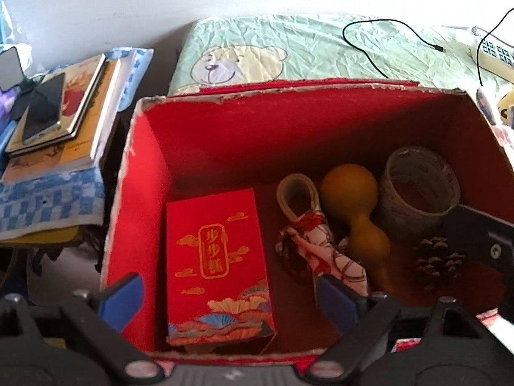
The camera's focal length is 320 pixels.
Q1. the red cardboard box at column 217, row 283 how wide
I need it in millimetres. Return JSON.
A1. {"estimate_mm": 79}

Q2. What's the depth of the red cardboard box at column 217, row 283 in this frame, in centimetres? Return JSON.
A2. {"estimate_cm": 23.8}

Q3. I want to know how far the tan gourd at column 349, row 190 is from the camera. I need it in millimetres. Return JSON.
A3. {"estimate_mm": 261}

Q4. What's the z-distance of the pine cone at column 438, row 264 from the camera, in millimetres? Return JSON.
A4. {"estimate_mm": 222}

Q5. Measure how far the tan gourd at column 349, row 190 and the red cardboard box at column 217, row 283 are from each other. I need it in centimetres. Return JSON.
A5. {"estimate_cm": 13.6}

